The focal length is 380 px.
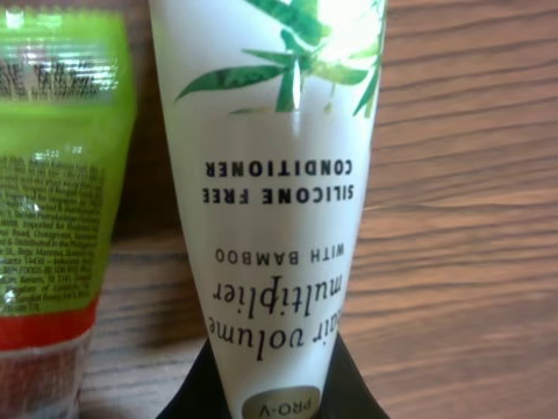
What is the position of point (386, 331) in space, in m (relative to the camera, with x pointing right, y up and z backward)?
(0.047, -0.053, -0.166)

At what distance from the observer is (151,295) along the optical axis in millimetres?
135

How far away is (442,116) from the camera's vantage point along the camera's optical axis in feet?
0.533

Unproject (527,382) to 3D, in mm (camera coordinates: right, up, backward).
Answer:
(128, -89, -196)

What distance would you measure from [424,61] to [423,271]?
9.0 centimetres

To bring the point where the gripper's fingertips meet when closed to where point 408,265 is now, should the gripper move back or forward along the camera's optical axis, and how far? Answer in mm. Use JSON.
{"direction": "forward", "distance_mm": 71}

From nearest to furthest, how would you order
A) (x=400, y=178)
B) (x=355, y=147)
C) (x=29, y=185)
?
1. (x=355, y=147)
2. (x=29, y=185)
3. (x=400, y=178)

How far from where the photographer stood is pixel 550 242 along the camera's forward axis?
189 millimetres

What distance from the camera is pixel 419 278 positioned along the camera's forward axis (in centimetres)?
16.8

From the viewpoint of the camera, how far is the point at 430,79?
15.9 cm

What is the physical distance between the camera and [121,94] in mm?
106

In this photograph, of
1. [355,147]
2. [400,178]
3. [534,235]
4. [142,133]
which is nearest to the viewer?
[355,147]

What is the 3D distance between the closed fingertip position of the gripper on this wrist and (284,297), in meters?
0.046

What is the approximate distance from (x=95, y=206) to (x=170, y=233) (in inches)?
1.40

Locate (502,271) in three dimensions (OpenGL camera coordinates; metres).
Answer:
(0.107, -0.030, -0.182)

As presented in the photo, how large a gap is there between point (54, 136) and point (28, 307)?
44 mm

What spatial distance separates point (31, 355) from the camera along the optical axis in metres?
0.092

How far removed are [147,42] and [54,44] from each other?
3.5 cm

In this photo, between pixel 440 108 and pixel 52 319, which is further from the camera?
pixel 440 108

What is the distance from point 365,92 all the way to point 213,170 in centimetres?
2.9

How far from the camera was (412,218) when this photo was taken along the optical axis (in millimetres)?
164

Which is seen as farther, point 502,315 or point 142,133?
point 502,315

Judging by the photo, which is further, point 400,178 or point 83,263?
point 400,178

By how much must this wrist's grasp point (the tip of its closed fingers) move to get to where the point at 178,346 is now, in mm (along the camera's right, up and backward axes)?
(-34, -17, -45)

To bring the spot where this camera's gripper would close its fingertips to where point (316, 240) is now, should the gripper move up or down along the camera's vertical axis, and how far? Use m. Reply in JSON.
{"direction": "up", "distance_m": 0.029}

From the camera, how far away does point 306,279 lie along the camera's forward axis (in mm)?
55

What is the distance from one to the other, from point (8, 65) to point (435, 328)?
186 mm
